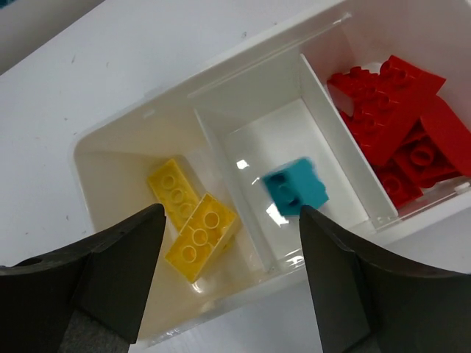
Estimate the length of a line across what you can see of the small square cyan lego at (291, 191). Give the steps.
Real size ≈ 3.8 cm
Opposite edges: (274, 201), (317, 177)
Size in pixels = √((317 - 274)² + (201 - 177)²) = 49 px
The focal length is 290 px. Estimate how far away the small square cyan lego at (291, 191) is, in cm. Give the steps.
Depth = focal length · real size / size in pixels = 290 · 3.8 / 49 = 22.5 cm
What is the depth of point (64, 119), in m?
0.318
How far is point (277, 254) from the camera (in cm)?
23.8
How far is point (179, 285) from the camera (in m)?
0.228
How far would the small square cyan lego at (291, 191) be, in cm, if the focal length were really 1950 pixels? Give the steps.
Depth = focal length · real size / size in pixels = 1950 · 3.8 / 49 = 151.2 cm
